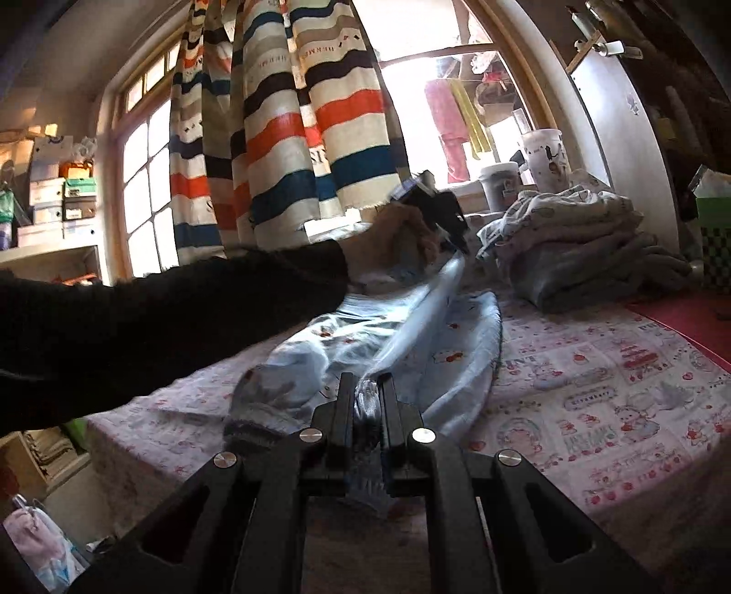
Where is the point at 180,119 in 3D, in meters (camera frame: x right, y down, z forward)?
(-0.543, -0.553, 0.548)

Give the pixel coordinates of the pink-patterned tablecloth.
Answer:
(616,389)

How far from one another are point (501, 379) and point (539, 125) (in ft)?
2.567

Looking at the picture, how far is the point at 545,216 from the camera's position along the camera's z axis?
323mm

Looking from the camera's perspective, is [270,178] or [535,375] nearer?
[535,375]

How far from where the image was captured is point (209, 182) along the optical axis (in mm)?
574

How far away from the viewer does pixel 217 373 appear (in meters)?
0.381

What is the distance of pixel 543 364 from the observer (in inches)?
7.63

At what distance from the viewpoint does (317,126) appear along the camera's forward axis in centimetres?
54.3

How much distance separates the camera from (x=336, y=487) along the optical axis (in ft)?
0.214

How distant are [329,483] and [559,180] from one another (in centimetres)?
64.5

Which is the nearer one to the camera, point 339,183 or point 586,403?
point 586,403

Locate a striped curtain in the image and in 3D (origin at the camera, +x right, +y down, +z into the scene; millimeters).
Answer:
(283,123), at (-168, -379, 470)

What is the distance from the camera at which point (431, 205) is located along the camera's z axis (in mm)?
329

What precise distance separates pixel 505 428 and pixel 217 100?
34.60 inches

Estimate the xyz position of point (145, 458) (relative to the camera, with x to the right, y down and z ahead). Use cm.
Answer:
(-20.9, 14.3, 17.7)

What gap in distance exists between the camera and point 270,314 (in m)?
0.224

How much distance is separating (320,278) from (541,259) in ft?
0.937

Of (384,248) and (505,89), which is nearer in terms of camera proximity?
(384,248)
